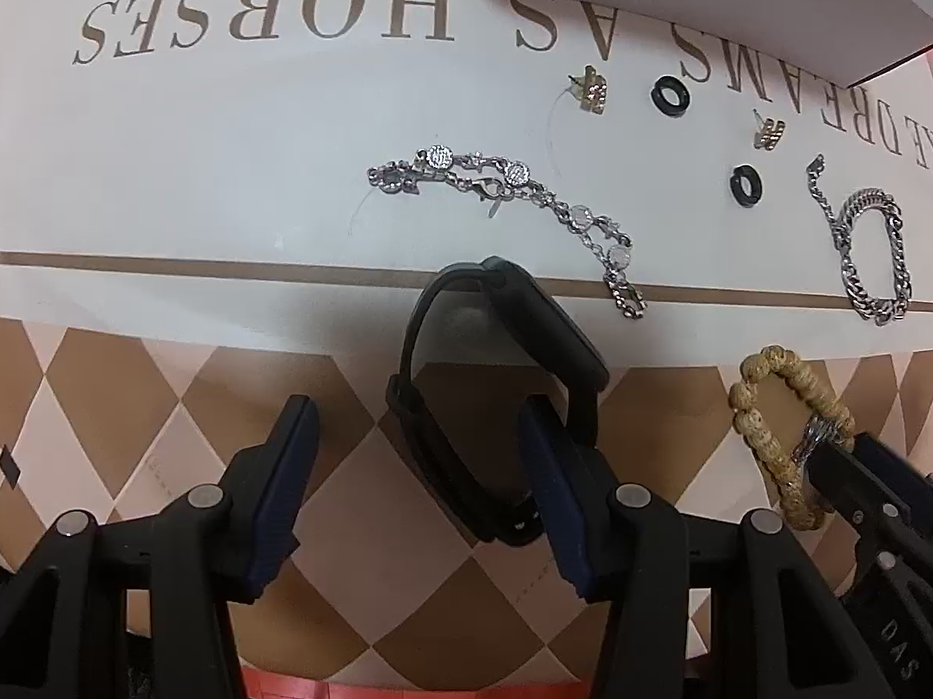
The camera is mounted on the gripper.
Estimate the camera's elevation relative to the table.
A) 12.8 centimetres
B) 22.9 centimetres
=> A
